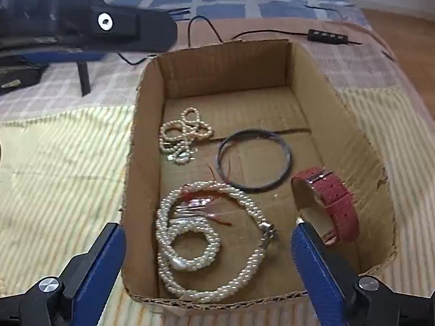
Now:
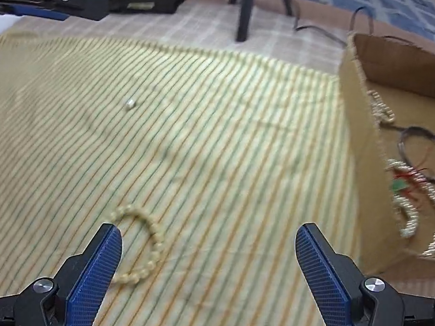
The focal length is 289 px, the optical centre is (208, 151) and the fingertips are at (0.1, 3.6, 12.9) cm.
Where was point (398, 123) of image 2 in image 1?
[220, 134]
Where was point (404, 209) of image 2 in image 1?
[205, 234]
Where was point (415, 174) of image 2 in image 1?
[227, 190]
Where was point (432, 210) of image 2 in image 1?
[253, 226]
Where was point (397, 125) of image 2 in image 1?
[218, 136]
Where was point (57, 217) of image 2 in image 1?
out of view
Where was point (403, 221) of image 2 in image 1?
[200, 250]
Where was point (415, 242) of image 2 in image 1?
[219, 271]
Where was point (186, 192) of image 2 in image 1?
[20, 252]
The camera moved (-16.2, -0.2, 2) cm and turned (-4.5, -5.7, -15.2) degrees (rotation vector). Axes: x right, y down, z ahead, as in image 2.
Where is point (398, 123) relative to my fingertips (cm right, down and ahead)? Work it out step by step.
In image 1: (220, 134)
Lens distortion: too large to triangulate
Depth ≈ 26.7 cm
Right of the camera ≈ 21.0 cm
Down from the camera ≈ -3.0 cm
From the fingertips = (right, down, depth) − fingertips = (21.0, -3.0, 26.7) − (0.1, 3.6, 12.9) = (20.9, -6.6, 13.8) cm
Is that point where the fingertips would close? no
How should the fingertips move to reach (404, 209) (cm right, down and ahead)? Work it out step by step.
In image 1: (205, 234)
Lens distortion: too large to triangulate
Depth ≈ 19.8 cm
Right of the camera ≈ 16.4 cm
Down from the camera ≈ 4.9 cm
From the fingertips = (right, down, depth) − fingertips = (16.4, 4.9, 19.8) − (0.1, 3.6, 12.9) = (16.3, 1.3, 6.9) cm
Is that point where the fingertips would close? no
